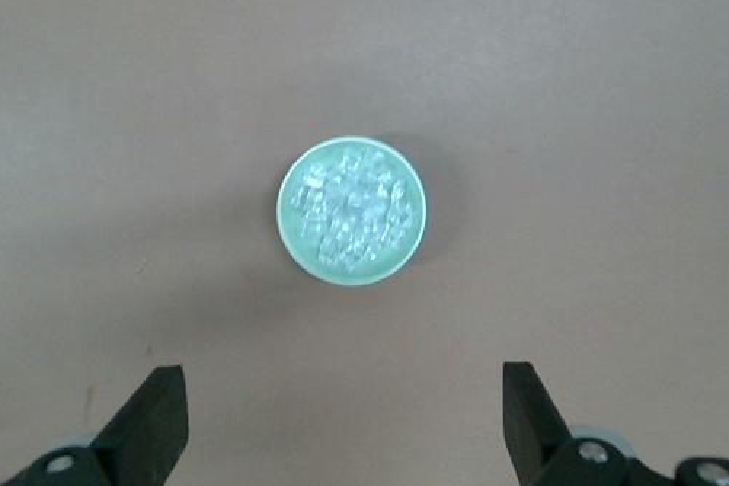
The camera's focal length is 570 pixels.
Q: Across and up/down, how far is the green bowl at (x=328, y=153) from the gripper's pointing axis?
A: 0.035 metres left; 0.034 metres up.
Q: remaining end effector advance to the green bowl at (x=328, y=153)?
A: 0.365 metres.
